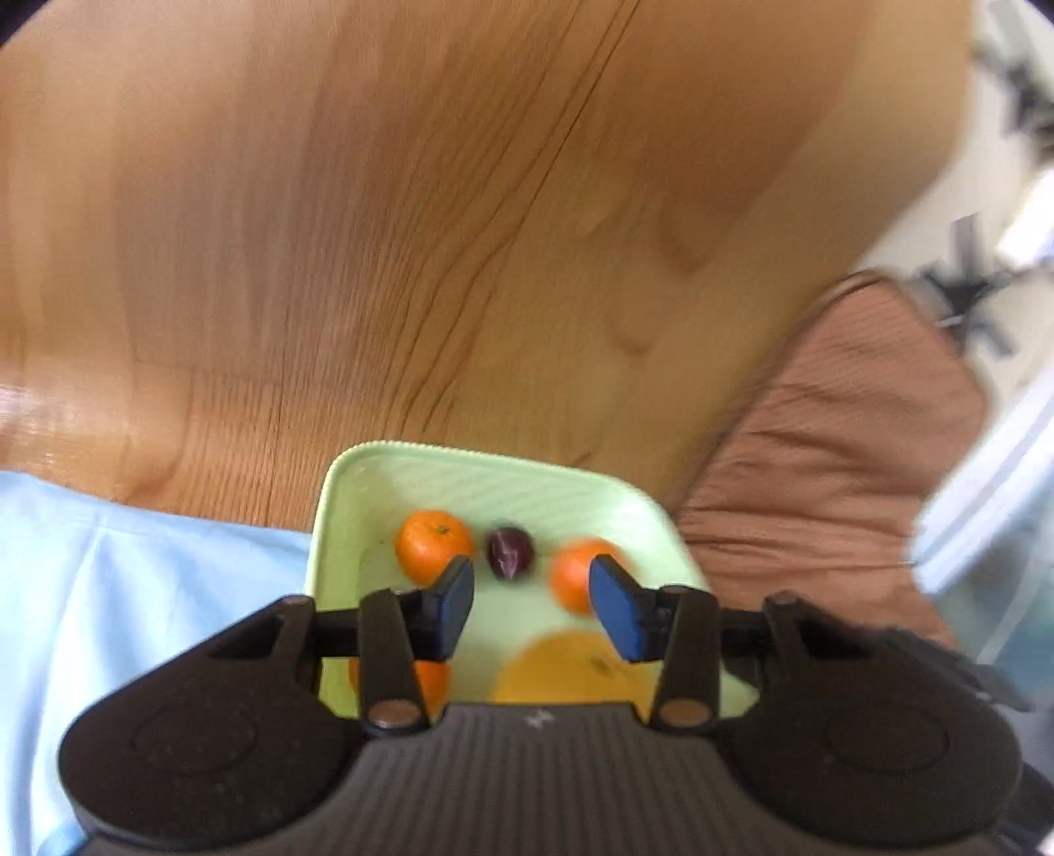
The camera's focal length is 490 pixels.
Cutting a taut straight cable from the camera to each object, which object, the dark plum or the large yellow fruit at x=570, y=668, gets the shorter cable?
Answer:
the large yellow fruit
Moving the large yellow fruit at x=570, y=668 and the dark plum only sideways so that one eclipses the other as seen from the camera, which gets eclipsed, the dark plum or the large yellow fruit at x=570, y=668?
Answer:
the dark plum
